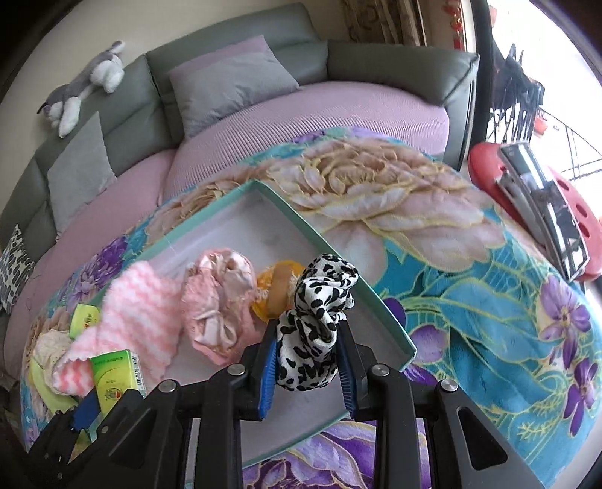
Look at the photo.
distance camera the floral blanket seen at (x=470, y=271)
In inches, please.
5.6 in
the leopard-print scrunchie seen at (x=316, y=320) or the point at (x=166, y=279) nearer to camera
the leopard-print scrunchie seen at (x=316, y=320)
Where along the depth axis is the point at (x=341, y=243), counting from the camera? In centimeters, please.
19.9 cm
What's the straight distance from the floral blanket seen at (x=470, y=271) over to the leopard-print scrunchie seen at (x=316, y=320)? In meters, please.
0.127 m
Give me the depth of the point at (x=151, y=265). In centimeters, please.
22.9 cm
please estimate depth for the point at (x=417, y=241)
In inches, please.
6.7 in
